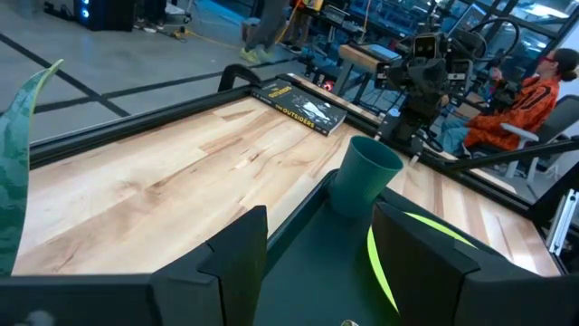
Confirm or deny: the dark green cup at pixel (373, 164) is wider than 10 centimetres. (yes/no)
=> no
The black book at pixel (304, 107) — depth? Tell me briefly.
=> 71.4 centimetres.
Along whichever side is longest, how long is the dark green cup at pixel (373, 164)? Tell me briefly.
=> Probably 11.9 centimetres.
